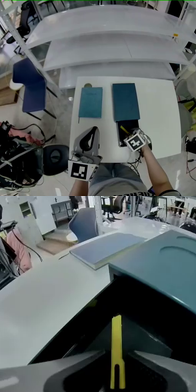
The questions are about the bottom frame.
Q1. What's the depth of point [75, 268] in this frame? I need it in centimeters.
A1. 28.6 centimeters

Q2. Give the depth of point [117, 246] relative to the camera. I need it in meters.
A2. 0.311 meters

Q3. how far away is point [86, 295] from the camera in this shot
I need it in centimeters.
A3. 21.7 centimeters

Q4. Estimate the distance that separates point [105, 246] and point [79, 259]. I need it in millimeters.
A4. 94 millimeters

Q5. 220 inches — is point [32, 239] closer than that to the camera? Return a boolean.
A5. True

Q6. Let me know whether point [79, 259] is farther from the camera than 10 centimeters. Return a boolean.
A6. True

